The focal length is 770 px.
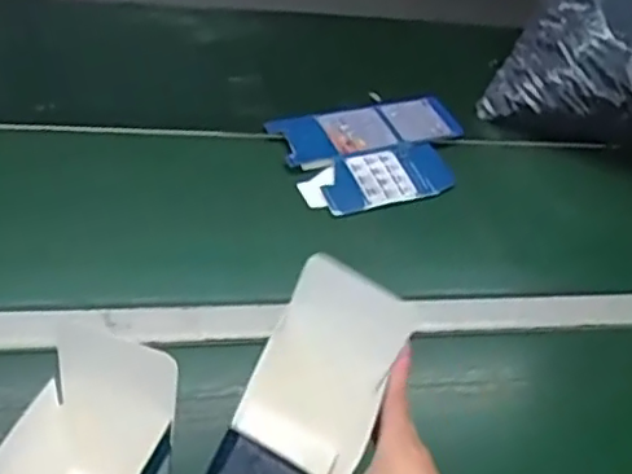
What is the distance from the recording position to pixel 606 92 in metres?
0.908

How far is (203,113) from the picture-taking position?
0.885m

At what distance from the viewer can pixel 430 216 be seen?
90.4 cm

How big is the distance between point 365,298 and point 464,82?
21.91 inches

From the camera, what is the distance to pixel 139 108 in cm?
86.6

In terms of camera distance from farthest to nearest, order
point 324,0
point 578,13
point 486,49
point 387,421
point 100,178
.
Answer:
1. point 324,0
2. point 486,49
3. point 578,13
4. point 100,178
5. point 387,421

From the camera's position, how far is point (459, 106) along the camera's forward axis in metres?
0.972

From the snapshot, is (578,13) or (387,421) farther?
(578,13)

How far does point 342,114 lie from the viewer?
2.994ft

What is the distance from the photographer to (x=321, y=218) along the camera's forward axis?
0.814 metres

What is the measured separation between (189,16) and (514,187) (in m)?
0.484

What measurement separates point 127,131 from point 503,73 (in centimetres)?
47.3

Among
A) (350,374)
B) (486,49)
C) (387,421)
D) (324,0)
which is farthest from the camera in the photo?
(324,0)

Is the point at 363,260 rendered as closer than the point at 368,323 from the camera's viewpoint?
No

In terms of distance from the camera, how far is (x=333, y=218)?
81.7 centimetres

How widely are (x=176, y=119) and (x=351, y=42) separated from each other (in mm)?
259

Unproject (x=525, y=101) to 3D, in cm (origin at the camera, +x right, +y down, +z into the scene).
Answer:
(25.8, -16.7, 94.0)

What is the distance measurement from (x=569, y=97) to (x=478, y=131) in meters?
0.116

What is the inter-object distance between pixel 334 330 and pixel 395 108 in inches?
19.06

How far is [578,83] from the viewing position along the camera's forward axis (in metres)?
0.918

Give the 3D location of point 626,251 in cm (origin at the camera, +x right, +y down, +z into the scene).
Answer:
(43.4, 2.1, 106.0)

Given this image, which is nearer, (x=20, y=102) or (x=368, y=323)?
(x=368, y=323)

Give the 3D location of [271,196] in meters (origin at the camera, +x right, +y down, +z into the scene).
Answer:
(-0.048, -0.044, 0.823)
